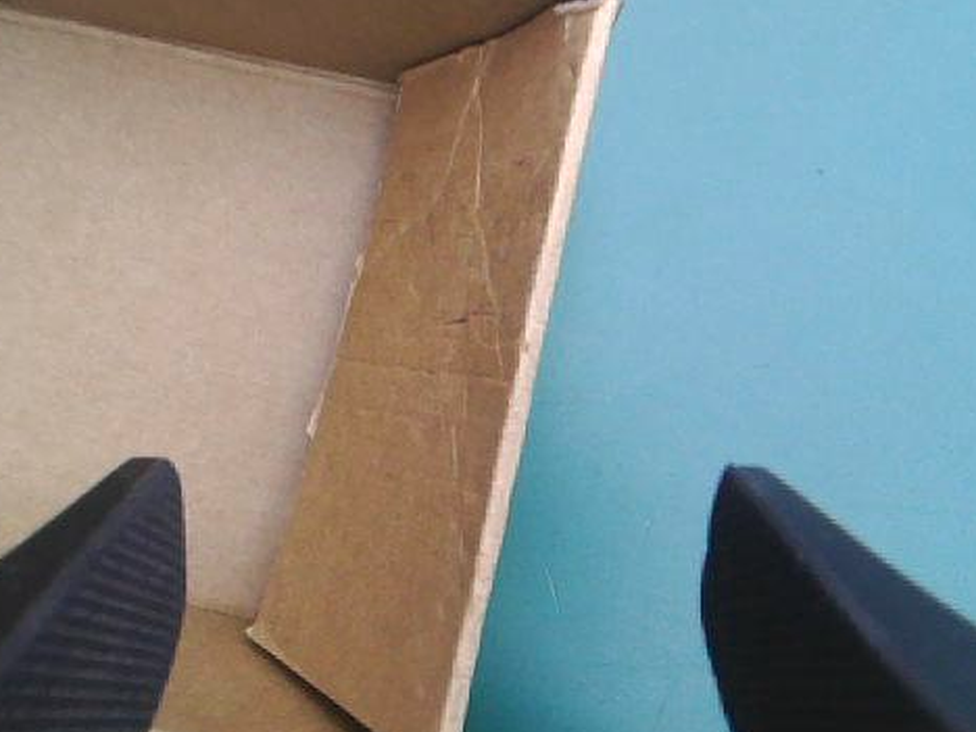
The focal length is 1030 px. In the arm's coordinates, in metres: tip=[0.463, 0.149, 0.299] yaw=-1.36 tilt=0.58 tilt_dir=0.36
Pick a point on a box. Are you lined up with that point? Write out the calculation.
Box: at (140, 176)
Going straight down, the gripper lands at: (493, 505)
Gap right in the image ≈ -0.116 m
Gap up in the image ≈ 0.104 m
Image right, in the arm's axes = (cos(yaw), sin(yaw)) = (cos(-1.36), sin(-1.36)) = (0.209, -0.978)
Image up, in the arm's axes = (-sin(yaw), cos(yaw)) = (0.978, 0.209)
Move = gap right × image right + gap up × image up = -0.116 × (0.209, -0.978) + 0.104 × (0.978, 0.209) = (0.077, 0.135) m
Goal = tip + move = (0.463, 0.149) + (0.077, 0.135) = (0.540, 0.284) m
Length of the move = √(0.077² + 0.135²) = 0.155 m
Lined up (within 0.02 m)? 0.155 ≥ 0.02, so no
